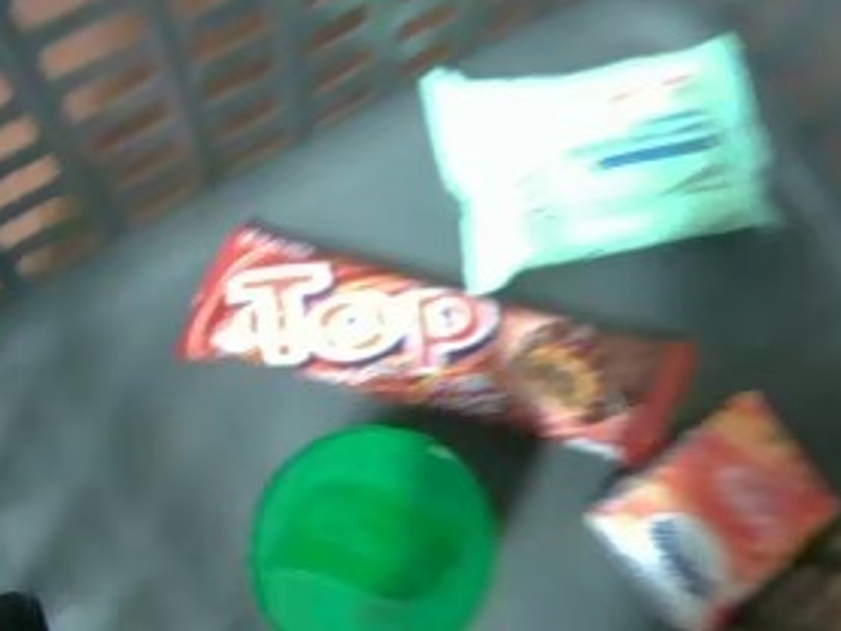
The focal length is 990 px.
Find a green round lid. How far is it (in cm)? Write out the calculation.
Location: (374, 520)
Opposite edges: (253, 549), (490, 549)
Size in the image = 490 - 253 = 237 px
True size ~ 6.3 cm
Distance from the camera = focal length * true size / size in the image = 990 * 6.3 / 237 = 26.3 cm
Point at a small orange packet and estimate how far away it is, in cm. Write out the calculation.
Location: (711, 517)
Opposite edges: (639, 580), (797, 448)
Size in the image = sqrt((797 - 639)**2 + (580 - 448)**2) = 206 px
True size ~ 7.5 cm
Distance from the camera = focal length * true size / size in the image = 990 * 7.5 / 206 = 36.0 cm
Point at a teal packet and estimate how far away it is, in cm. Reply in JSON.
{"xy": [605, 159], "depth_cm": 37.9}
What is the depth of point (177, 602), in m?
0.329
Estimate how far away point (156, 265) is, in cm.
35.2
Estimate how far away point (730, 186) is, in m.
0.388
